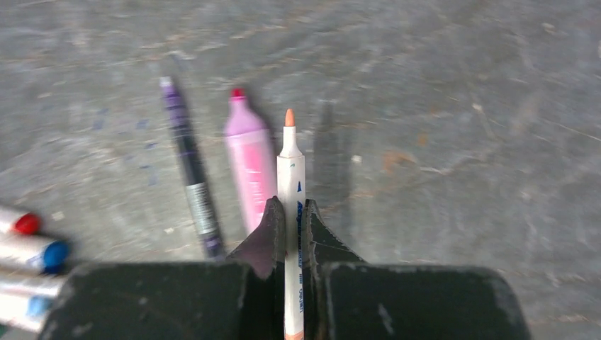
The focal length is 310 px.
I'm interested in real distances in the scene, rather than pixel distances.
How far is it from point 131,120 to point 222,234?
86mm

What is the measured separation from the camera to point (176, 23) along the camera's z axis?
170mm

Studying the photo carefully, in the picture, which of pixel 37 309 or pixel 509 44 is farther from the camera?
pixel 37 309

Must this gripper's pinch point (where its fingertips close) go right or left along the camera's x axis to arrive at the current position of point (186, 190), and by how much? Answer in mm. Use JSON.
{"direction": "left", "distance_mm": 67}

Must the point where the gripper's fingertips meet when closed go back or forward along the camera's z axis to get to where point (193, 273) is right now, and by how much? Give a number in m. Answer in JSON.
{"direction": "back", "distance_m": 0.116}

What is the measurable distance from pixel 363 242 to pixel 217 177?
0.096 meters

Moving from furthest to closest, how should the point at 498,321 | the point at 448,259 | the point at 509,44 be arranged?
the point at 448,259
the point at 509,44
the point at 498,321

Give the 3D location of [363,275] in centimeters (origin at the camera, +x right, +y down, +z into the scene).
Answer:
(0.7, 1.1, 3.3)

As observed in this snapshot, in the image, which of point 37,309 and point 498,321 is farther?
point 37,309

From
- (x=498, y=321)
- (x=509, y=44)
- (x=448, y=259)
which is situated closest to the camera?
(x=498, y=321)

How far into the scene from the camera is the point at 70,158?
0.610ft

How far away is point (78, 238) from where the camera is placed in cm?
19.4

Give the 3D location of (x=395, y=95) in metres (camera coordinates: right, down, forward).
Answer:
(0.054, -0.042, 0.171)

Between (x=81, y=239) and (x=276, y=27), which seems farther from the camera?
(x=81, y=239)

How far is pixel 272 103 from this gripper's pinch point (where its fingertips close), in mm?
62

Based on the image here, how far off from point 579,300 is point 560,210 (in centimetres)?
6.0

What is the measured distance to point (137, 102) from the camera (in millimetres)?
178

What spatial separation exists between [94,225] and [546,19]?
28.6cm

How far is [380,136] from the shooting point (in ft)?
0.574

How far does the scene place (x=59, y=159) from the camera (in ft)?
0.611

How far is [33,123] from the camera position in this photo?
0.183m

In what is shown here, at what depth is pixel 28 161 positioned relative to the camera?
0.615 feet

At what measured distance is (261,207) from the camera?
0.171 metres

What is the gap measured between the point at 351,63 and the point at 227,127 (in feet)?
0.261

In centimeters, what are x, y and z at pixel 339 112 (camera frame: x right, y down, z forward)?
(2.3, -3.3, 17.4)

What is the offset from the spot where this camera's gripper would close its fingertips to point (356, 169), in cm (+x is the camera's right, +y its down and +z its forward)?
(3.5, -1.8, 2.9)

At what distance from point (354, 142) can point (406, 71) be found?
0.159 ft
